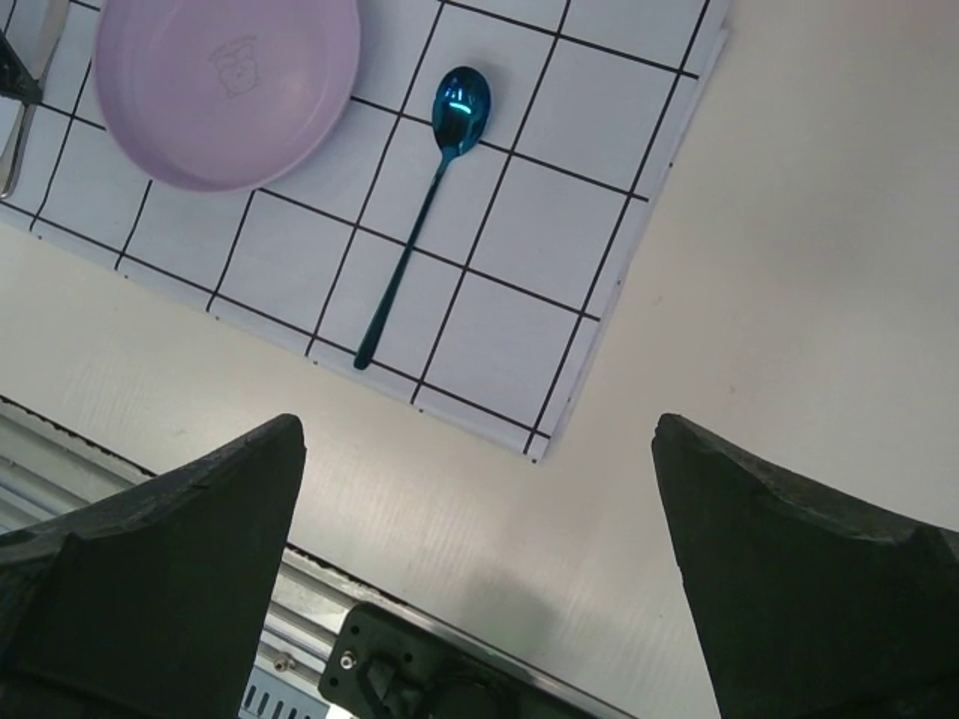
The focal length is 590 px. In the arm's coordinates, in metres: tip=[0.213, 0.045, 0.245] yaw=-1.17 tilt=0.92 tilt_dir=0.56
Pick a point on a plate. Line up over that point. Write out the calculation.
Plate: pixel (221, 93)
Where the gripper would land: (549, 387)
Gap right in the image ≈ -0.234 m
Gap up in the image ≈ 0.210 m
Image right, in the arm's axes = (cos(yaw), sin(yaw)) = (cos(-1.17), sin(-1.17)) = (0.390, -0.921)
Image up, in the arm's axes = (-sin(yaw), cos(yaw)) = (0.921, 0.390)
Move = gap right * image right + gap up * image up = -0.234 * (0.390, -0.921) + 0.210 * (0.921, 0.390) = (0.102, 0.297) m
Target = tip + move = (0.213, 0.045) + (0.102, 0.297) = (0.315, 0.342) m
Distance to move = sqrt(0.102^2 + 0.297^2) = 0.314 m
Already lined up (within 0.02 m)? 0.314 >= 0.02, so no
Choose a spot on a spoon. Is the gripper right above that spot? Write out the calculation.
Spoon: pixel (460, 105)
Where the gripper would land: (549, 387)
Gap right in the image ≈ -0.052 m
Gap up in the image ≈ 0.176 m
Image right, in the arm's axes = (cos(yaw), sin(yaw)) = (cos(-1.17), sin(-1.17)) = (0.390, -0.921)
Image up, in the arm's axes = (-sin(yaw), cos(yaw)) = (0.921, 0.390)
Move = gap right * image right + gap up * image up = -0.052 * (0.390, -0.921) + 0.176 * (0.921, 0.390) = (0.142, 0.117) m
Target = tip + move = (0.213, 0.045) + (0.142, 0.117) = (0.355, 0.162) m
Distance to move = sqrt(0.142^2 + 0.117^2) = 0.184 m
Lined up (within 0.02 m)? 0.184 >= 0.02, so no
